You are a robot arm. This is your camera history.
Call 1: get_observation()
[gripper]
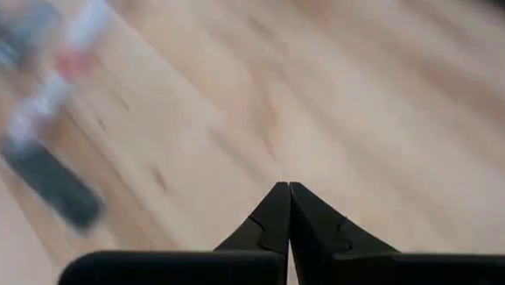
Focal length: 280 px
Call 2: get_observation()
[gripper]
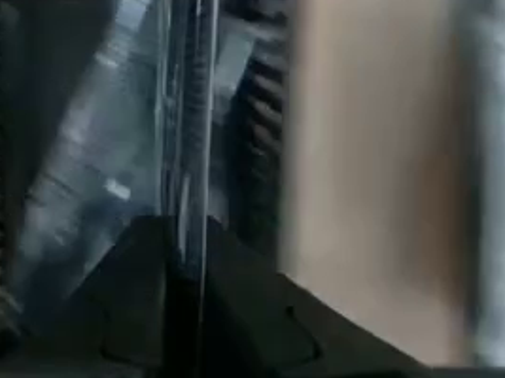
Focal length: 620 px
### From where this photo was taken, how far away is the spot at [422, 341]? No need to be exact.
21 centimeters

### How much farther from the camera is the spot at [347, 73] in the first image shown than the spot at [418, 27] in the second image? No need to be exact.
5 centimeters

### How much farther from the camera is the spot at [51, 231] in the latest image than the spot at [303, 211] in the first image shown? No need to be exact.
12 centimeters

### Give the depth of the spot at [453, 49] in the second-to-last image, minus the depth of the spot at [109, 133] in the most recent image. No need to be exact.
5 centimeters

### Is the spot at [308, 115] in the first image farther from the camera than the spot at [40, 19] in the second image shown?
yes

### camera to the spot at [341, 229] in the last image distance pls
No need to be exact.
20 centimeters

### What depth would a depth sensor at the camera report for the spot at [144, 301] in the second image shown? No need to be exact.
7 centimeters

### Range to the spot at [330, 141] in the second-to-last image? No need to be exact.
22 centimeters

